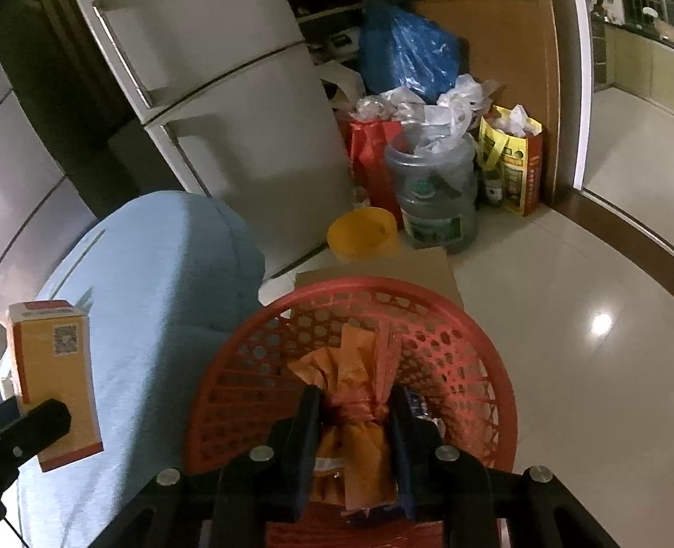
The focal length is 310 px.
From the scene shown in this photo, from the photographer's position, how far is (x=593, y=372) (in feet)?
1.848

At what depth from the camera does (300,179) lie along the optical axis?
0.977 meters

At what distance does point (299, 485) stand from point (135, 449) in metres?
0.177

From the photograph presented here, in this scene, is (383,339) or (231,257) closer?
(383,339)

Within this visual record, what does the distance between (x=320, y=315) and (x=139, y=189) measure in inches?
54.71

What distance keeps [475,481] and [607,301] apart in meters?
0.976

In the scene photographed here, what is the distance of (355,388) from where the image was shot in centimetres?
10.2

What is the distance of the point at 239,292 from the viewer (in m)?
0.321

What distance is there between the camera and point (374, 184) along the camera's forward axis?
101.6 centimetres

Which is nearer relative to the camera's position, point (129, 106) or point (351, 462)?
point (351, 462)

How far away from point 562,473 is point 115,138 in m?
1.924

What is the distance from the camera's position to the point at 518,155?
813 millimetres

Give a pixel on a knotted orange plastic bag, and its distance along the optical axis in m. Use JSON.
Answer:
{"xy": [357, 411], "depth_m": 0.097}

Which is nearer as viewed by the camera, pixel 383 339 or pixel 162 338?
pixel 383 339

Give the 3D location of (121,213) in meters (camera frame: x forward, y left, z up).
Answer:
(0.547, 0.459, 0.142)

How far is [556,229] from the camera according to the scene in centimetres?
89.7

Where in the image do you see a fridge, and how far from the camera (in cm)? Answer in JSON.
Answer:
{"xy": [222, 121], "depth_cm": 75.0}

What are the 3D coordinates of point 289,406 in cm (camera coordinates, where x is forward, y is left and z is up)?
(28.3, 4.8, -12.7)

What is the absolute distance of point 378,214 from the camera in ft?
2.853
